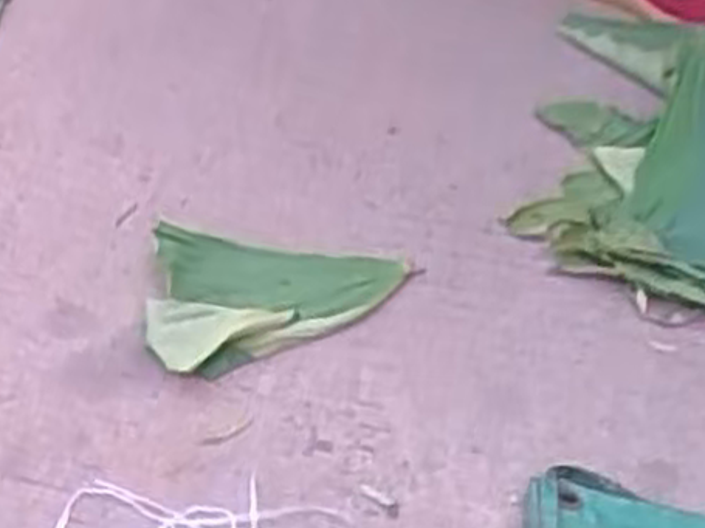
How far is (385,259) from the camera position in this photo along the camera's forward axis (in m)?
1.143

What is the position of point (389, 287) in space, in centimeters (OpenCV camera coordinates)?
(3.4, 2.2, 111.4)

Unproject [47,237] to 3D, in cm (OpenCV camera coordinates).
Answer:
(-30.9, -2.7, 117.7)

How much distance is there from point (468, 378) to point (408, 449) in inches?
4.11

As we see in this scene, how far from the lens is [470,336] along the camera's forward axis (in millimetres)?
1068

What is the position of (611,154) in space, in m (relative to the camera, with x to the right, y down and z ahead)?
(0.274, -0.117, 1.293)

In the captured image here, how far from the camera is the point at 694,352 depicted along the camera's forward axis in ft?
3.497

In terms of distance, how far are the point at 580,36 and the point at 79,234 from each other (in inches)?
26.67

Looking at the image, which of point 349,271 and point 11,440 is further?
point 349,271

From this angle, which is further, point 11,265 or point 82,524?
point 11,265

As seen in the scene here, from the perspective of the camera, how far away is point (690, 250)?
1.181 m

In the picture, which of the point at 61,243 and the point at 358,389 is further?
the point at 61,243

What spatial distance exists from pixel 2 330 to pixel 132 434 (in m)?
0.178

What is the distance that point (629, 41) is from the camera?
4.729ft

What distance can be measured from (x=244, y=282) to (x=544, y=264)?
28.9cm

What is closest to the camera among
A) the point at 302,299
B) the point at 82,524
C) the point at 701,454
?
the point at 82,524

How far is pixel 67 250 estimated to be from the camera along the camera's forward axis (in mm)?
1160

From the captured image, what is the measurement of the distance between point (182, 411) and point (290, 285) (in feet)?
0.606

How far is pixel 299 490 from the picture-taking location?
911 mm

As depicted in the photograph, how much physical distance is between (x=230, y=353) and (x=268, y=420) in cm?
7.3

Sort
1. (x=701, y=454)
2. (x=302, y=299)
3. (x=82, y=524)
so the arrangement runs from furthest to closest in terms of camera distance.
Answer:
(x=302, y=299) > (x=701, y=454) > (x=82, y=524)

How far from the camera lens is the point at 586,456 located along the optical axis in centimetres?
95.7

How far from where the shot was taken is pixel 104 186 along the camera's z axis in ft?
4.010
